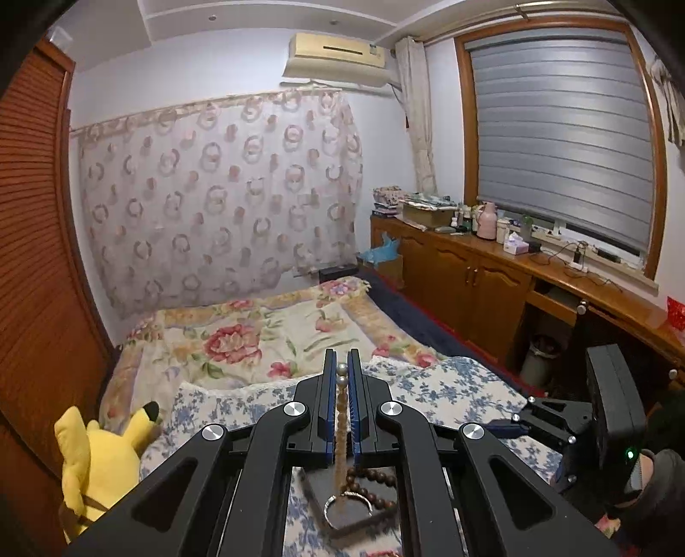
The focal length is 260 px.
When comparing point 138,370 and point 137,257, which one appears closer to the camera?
point 138,370

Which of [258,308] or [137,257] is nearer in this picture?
[258,308]

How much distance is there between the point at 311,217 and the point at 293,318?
3.591 ft

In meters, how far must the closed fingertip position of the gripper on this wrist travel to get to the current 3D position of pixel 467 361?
0.48

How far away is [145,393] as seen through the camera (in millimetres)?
681

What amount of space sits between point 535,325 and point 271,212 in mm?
2006

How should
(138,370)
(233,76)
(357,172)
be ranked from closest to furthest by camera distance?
(138,370) → (233,76) → (357,172)

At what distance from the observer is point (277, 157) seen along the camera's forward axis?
1767mm

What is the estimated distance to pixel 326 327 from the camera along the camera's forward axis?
1157 mm

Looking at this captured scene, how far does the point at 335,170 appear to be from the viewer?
1.98m

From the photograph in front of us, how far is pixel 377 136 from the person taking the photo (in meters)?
2.02

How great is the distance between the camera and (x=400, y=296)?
1.36 metres

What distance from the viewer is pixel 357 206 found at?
2.18 metres

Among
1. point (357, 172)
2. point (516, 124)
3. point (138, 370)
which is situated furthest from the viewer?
point (357, 172)

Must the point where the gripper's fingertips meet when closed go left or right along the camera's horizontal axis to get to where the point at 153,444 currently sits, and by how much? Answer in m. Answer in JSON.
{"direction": "left", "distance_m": 0.461}

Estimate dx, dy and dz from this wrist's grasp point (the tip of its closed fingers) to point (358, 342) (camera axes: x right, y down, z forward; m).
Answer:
(0.066, 0.171, 0.921)

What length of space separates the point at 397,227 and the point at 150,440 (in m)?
2.02

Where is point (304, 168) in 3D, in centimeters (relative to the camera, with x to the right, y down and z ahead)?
(-29.3, -95.6, 188.2)

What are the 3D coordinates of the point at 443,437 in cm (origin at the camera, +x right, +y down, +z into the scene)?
(3.3, 4.8, 7.2)

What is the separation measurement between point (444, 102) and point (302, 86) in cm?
114.9

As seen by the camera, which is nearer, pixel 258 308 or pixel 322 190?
pixel 258 308

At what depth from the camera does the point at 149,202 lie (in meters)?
1.44

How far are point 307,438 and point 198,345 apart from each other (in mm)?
1154

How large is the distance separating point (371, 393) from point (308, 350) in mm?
958

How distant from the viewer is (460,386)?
45.0 centimetres

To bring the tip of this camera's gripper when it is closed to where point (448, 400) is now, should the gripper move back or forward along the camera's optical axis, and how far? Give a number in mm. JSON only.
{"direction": "forward", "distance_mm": 291}

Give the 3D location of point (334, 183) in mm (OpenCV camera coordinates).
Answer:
(-62, -876, 2018)
